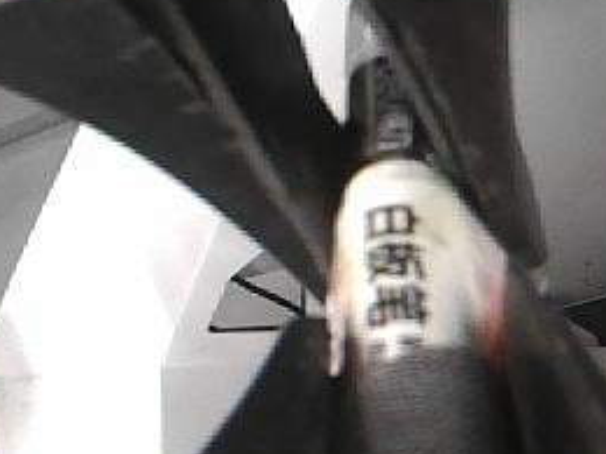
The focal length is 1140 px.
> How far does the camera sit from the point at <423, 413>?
9.4cm from the camera.
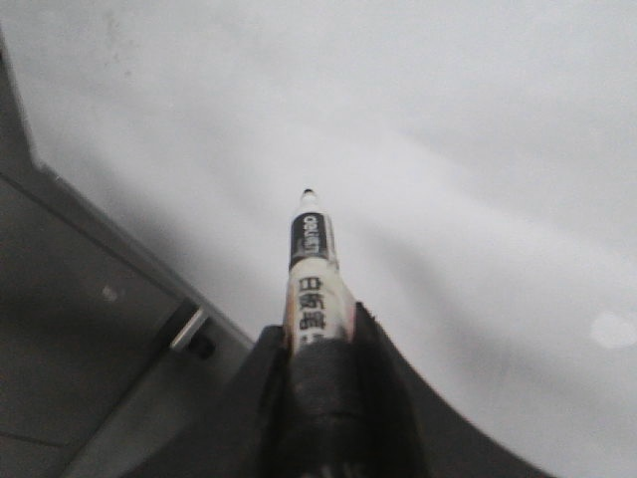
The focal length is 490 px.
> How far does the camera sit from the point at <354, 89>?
27.7cm from the camera.
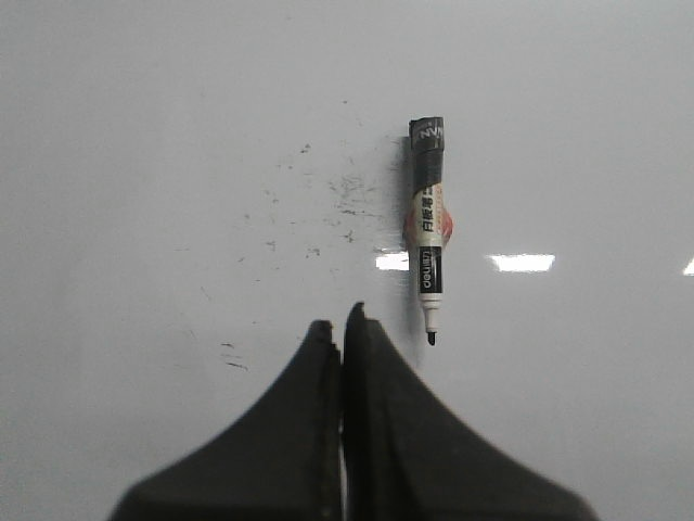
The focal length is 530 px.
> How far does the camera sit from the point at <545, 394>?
34.0cm from the camera.
